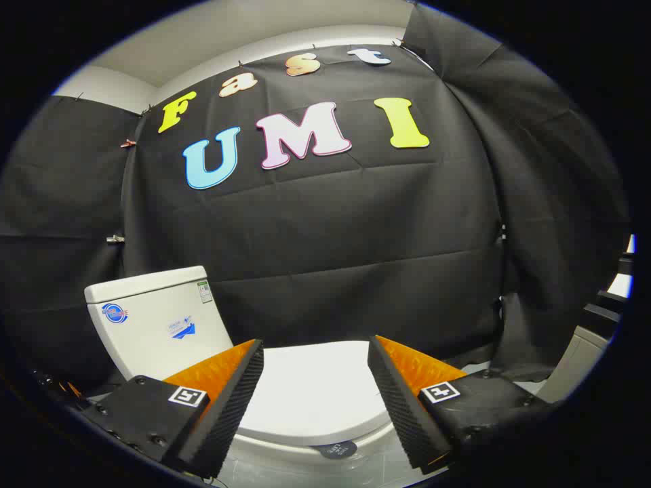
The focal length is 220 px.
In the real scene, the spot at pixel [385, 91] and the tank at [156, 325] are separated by 1283 mm, point to point.
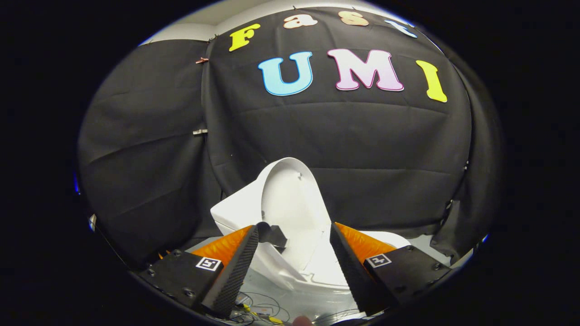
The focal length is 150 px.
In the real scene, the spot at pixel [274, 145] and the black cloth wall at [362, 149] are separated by 505 mm, point to point.
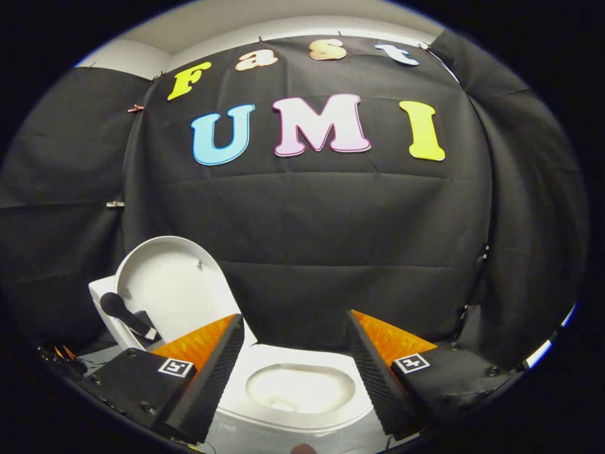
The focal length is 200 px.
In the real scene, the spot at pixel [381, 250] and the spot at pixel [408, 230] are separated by 140 mm, point to point.
